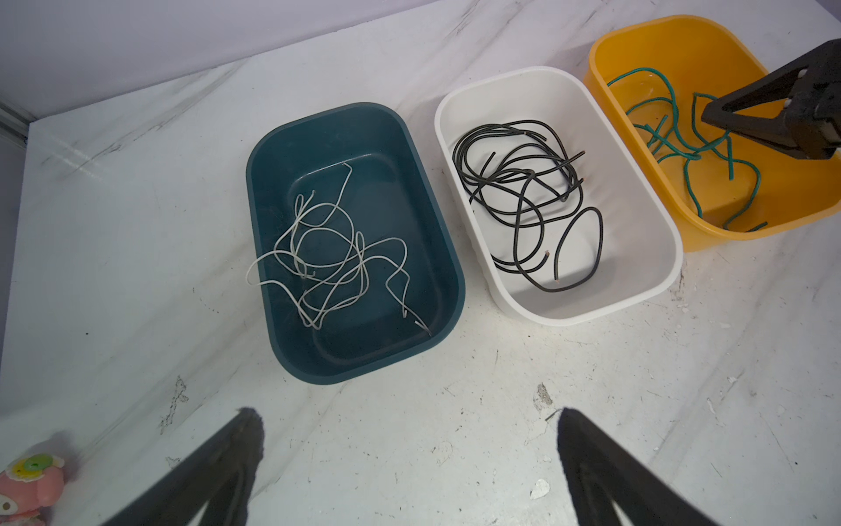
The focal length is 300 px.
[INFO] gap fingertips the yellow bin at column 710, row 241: 32.6 cm
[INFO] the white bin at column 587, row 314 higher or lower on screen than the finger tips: higher
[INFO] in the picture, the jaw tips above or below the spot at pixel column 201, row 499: above
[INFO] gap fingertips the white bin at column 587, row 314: 19.3 cm
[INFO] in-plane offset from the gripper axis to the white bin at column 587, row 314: 13.8 cm to the right and 5.1 cm down
